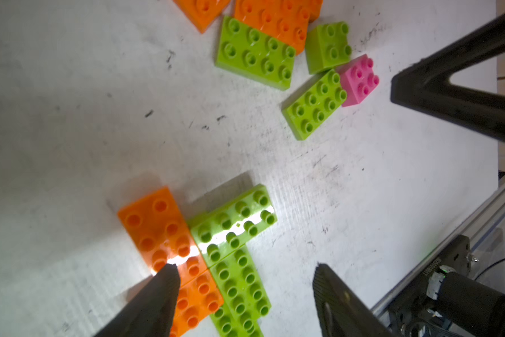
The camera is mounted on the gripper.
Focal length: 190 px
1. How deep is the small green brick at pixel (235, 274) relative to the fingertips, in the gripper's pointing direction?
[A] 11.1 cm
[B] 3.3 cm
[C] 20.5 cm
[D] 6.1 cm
B
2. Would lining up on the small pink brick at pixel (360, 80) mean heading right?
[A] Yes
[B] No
A
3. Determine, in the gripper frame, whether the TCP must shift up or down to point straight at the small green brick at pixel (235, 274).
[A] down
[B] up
A
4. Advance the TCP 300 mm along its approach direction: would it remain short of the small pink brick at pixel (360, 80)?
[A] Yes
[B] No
B
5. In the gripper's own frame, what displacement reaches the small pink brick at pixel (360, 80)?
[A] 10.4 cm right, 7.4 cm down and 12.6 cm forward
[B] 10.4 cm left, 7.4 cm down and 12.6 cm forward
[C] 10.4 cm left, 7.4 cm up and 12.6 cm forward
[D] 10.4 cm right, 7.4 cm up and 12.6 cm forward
D
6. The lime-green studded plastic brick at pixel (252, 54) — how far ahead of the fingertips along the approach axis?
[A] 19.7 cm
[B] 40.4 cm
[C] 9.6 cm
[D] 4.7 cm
C
